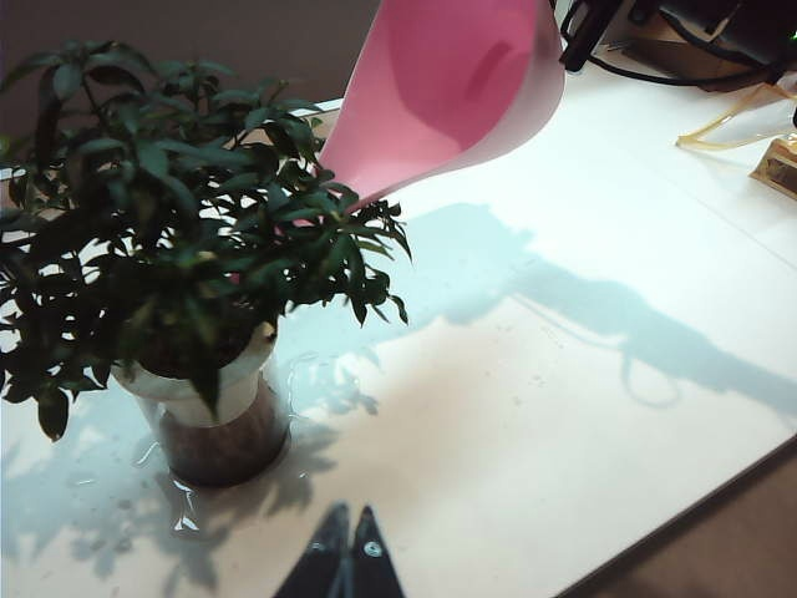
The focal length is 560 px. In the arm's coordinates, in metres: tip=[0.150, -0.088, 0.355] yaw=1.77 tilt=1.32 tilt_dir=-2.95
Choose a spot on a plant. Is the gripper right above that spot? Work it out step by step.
Plant: pixel (161, 237)
Where the gripper would land: below the image
Gap right in the image: about -0.093 m
Gap up in the image: about 0.144 m
Image right, in the arm's axes = (cos(yaw), sin(yaw)) = (cos(1.77), sin(1.77)) = (-0.198, 0.980)
Image up, in the arm's axes = (-sin(yaw), cos(yaw)) = (-0.980, -0.198)
Move = gap right * image right + gap up * image up = -0.093 * (-0.198, 0.980) + 0.144 * (-0.980, -0.198) = (-0.123, -0.120) m
New position = tip + move = (0.150, -0.088) + (-0.123, -0.120) = (0.027, -0.208) m
Length of the move = sqrt((-0.123)^2 + (-0.120)^2) = 0.172 m
Lined up (within 0.02 m)? 0.172 >= 0.02, so no
